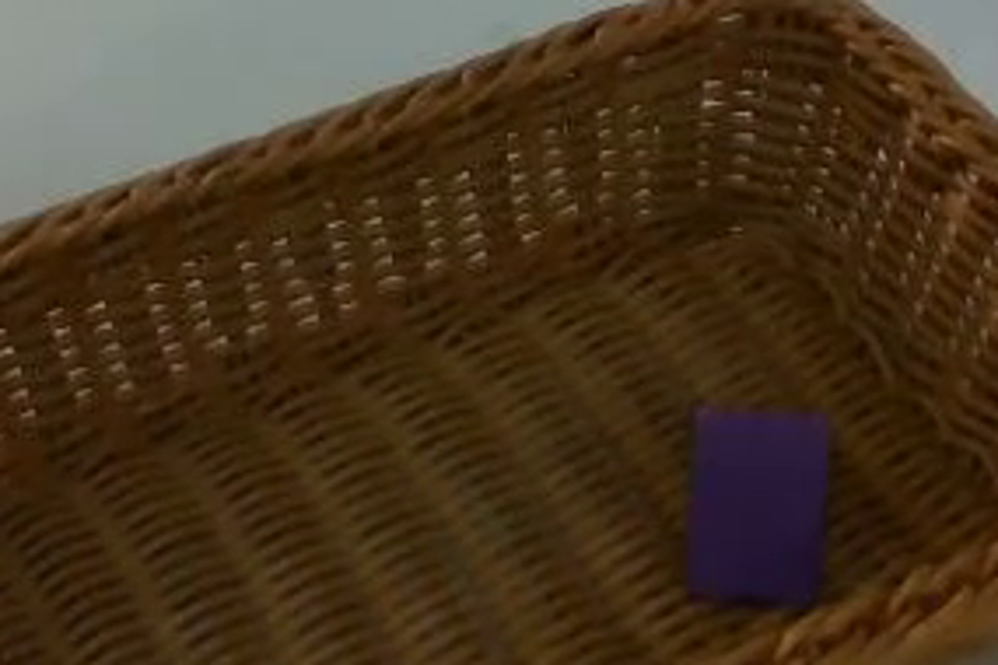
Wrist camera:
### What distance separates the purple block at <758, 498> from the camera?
46.9 cm

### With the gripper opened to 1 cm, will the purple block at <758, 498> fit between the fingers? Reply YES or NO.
NO

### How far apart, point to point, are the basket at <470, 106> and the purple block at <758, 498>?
12.6 cm

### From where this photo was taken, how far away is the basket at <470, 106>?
52.1 cm

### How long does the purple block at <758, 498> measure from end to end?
4.2 cm

